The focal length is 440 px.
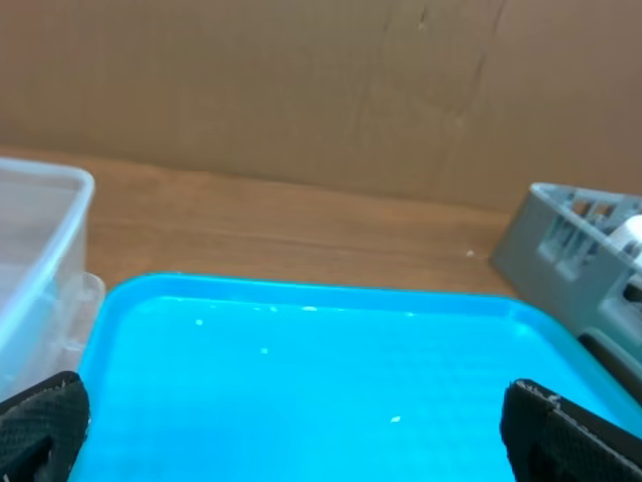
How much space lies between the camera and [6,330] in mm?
168

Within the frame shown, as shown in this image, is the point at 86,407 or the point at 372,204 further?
the point at 372,204

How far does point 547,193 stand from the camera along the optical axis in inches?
20.45

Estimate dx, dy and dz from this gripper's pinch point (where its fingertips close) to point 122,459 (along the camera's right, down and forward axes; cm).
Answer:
(-10.4, 8.8, 13.9)

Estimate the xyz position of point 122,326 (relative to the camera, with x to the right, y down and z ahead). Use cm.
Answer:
(-15.0, 6.4, 31.8)

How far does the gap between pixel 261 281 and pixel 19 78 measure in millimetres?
407

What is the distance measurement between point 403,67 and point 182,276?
39.2cm

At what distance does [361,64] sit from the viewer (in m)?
0.56

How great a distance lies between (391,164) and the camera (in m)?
0.64

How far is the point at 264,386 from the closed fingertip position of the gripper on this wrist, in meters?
0.22

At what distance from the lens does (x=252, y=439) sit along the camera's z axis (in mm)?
264

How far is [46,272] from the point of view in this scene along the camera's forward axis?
0.661 feet

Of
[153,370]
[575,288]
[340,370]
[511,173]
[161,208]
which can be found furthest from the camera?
[511,173]

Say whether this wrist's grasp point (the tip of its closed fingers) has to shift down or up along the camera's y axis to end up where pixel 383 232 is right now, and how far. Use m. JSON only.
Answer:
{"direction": "up", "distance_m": 0.045}

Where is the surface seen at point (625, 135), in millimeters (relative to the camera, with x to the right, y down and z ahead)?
(457, -158, 674)

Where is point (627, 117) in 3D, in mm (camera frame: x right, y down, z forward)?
(450, -182, 658)

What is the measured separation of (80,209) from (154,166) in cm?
34.3

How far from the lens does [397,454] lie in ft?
0.92

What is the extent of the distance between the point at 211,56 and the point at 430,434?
0.47 metres

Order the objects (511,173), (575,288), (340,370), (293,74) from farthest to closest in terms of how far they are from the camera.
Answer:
(511,173)
(293,74)
(575,288)
(340,370)

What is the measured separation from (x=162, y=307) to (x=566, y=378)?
0.35 metres

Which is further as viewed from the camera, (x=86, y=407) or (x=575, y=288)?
(x=575, y=288)

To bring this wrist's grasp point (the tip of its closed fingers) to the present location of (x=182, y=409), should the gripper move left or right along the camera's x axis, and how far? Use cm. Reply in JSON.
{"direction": "left", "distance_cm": 8.2}

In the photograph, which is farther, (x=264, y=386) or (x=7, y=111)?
(x=7, y=111)

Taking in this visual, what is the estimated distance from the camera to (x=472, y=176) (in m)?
0.67

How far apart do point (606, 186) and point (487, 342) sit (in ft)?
1.56

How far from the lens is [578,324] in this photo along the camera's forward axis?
0.42 meters
